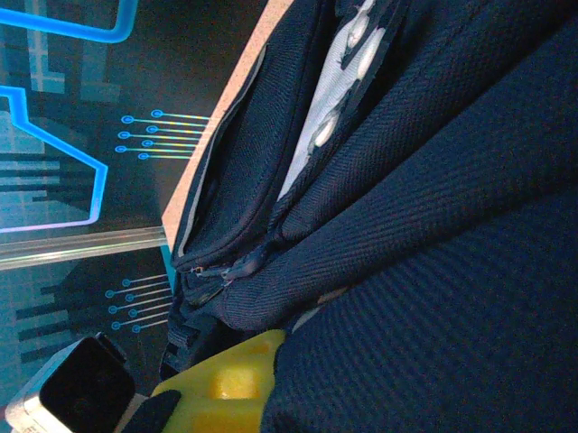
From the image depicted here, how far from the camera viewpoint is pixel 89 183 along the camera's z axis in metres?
0.63

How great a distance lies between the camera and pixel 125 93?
473 mm

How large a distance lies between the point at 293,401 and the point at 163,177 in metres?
0.69

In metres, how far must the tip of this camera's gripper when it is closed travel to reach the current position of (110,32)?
0.43

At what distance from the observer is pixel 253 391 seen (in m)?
0.07

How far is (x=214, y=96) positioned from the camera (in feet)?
1.75

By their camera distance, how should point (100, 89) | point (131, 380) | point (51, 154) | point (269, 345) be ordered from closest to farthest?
point (269, 345), point (131, 380), point (100, 89), point (51, 154)

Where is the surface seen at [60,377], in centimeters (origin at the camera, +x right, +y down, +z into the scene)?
(-11.1, 7.6, 16.8)

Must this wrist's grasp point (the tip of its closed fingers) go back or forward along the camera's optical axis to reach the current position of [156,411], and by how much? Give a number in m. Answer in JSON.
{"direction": "back", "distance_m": 0.036}

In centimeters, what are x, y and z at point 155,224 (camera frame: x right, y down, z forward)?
(-33.1, 1.0, 86.9)

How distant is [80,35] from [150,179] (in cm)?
32.8

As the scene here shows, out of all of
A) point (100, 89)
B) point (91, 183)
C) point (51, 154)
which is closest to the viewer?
point (100, 89)

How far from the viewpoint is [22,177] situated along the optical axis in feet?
1.81

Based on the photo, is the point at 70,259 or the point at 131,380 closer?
the point at 131,380

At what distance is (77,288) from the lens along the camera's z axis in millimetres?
769

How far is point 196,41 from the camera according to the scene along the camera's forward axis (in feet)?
1.44

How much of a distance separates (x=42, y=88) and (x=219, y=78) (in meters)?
0.22

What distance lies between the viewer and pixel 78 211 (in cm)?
69.9

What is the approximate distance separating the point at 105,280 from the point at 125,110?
46.3 cm

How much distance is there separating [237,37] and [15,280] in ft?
2.19

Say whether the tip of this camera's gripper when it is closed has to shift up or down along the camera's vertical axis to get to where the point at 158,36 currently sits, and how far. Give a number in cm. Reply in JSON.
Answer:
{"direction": "up", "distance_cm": 25.2}

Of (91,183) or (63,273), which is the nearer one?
(91,183)

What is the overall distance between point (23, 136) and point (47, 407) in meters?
0.46

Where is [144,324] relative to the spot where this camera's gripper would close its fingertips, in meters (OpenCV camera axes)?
(-0.337, 0.204, 0.713)

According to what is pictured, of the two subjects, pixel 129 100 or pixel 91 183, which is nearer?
pixel 129 100

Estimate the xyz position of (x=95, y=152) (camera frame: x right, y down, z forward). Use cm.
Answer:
(-31.1, -10.9, 56.0)

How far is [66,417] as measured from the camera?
0.534 feet
